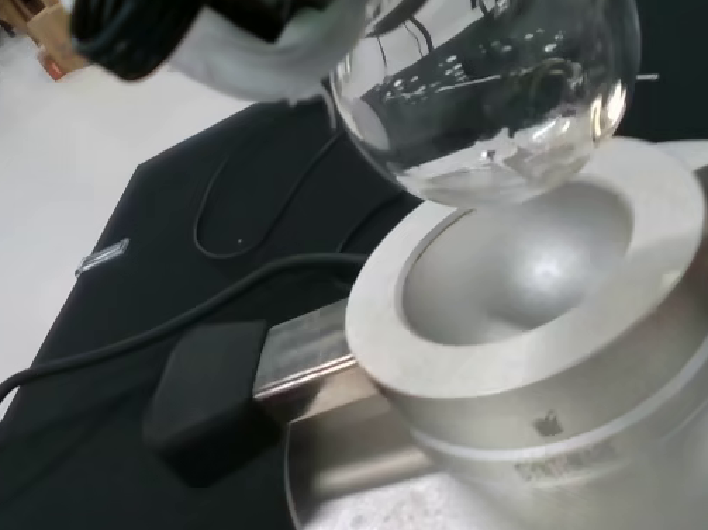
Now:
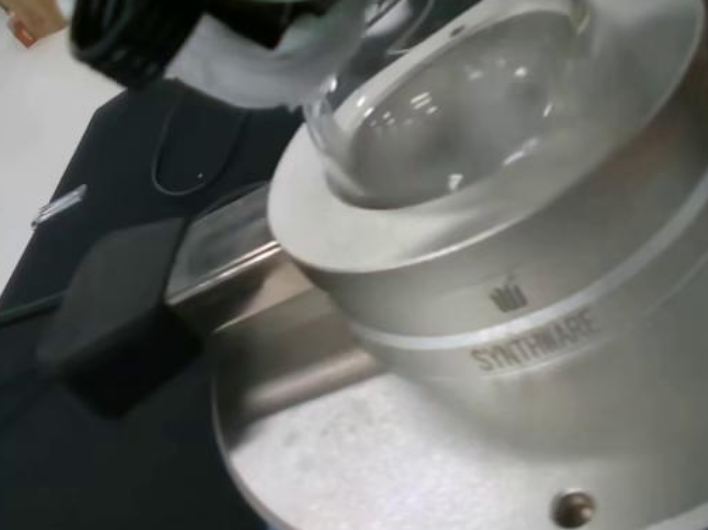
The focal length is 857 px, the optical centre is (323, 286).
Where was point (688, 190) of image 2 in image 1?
[694, 349]
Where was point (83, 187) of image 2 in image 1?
[126, 241]
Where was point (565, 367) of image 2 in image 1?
[592, 483]
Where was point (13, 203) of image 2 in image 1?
[33, 231]
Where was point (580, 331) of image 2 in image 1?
[605, 455]
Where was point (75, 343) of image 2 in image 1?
[176, 426]
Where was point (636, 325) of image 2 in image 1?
[650, 453]
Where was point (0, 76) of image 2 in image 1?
[27, 106]
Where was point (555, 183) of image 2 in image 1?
[590, 342]
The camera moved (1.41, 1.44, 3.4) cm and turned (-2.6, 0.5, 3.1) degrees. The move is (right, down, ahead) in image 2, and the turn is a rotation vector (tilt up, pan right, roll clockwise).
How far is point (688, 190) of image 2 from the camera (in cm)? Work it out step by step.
Match in image 1: (694, 349)
Lens distortion: small
Without the rotation = (694, 349) rotated by (2.6, -0.5, -3.1) degrees = (686, 290)
Disparity in y = 290 − 190 = 100 px
Pixels from centre = 290 − 286 = 4 px
Depth = (focal length × move down − pixels from centre × move ahead) / disparity = (857 × 1.44 − 4 × 3.4) / 100 = (1234.08 − 13.6) / 100 = 1220.48 / 100 = 12.2 cm
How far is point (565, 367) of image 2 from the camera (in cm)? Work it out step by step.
Match in image 1: (592, 483)
Lens distortion: small
Without the rotation = (592, 483) rotated by (2.6, -0.5, -3.1) degrees = (591, 428)
Disparity in y = 428 − 367 = 61 px
Pixels from centre = 428 − 286 = 142 px
Depth = (focal length × move down − pixels from centre × move ahead) / disparity = (857 × 1.44 − 142 × 3.4) / 61 = (1234.08 − 482.8) / 61 = 751.28 / 61 = 12.3 cm
